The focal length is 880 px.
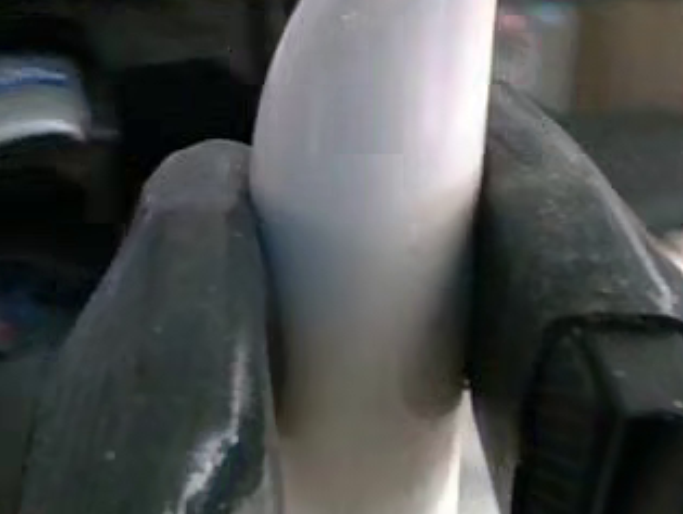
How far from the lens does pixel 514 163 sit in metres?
0.082

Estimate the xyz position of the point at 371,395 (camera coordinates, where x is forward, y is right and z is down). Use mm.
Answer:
(84, 3, 13)

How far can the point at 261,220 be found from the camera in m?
0.079

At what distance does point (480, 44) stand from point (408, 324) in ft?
0.082

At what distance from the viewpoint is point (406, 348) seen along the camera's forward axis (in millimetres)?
81

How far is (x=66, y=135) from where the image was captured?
1.009 m

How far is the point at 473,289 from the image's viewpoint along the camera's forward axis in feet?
0.269

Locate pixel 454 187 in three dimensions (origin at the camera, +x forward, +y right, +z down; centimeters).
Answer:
(7.6, 0.9, -0.6)

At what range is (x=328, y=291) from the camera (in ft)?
0.254

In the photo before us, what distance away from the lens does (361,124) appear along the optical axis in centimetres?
7.0

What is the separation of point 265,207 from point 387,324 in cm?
1.5

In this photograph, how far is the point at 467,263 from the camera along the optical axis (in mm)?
80

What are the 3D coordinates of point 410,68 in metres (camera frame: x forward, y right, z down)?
(0.068, 0.005, -0.015)

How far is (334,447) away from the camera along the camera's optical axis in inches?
3.45
